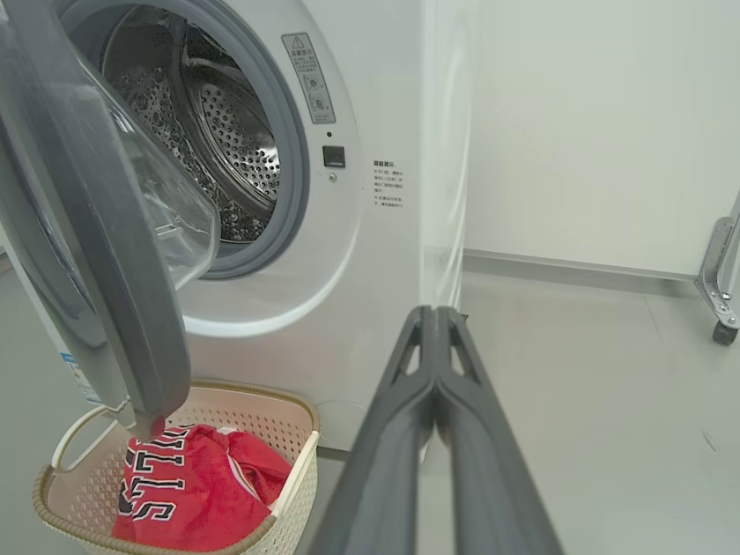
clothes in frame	Y
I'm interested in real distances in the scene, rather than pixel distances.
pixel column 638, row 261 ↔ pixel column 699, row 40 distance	46 centimeters
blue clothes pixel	blue clothes not visible
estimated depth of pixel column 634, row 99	86 centimeters
